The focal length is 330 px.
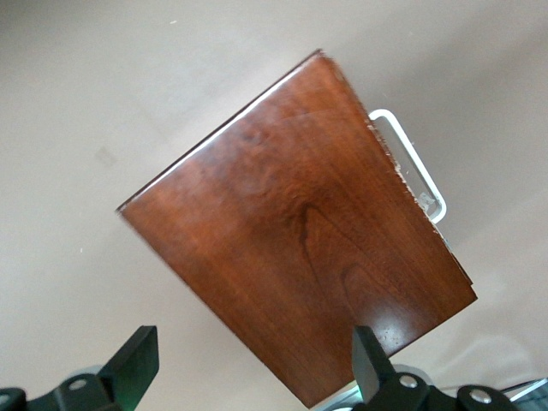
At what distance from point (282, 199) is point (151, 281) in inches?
14.12

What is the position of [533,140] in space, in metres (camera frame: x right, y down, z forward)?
(0.440, -0.117, 0.563)

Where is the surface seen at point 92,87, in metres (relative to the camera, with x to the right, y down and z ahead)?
(-0.276, -0.181, 0.491)

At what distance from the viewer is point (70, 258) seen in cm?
56.2

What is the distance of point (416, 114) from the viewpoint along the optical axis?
0.537 metres

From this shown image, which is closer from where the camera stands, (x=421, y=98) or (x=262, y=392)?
(x=421, y=98)

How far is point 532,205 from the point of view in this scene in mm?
597

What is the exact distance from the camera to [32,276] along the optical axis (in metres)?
0.566

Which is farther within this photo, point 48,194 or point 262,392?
point 262,392

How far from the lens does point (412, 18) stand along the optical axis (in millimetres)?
494

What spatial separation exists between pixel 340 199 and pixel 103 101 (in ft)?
1.287

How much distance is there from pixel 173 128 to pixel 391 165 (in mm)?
340

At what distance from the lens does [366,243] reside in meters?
0.365

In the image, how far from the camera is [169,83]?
49.8 centimetres

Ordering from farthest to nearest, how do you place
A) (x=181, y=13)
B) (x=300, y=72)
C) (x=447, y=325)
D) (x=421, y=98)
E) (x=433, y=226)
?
1. (x=447, y=325)
2. (x=421, y=98)
3. (x=181, y=13)
4. (x=433, y=226)
5. (x=300, y=72)

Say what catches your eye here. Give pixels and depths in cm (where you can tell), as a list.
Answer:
- mahogany box (299,248): 36.0 cm
- white bar handle (416,157)

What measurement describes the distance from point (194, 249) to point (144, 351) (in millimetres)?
219

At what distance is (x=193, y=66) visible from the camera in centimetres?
49.3
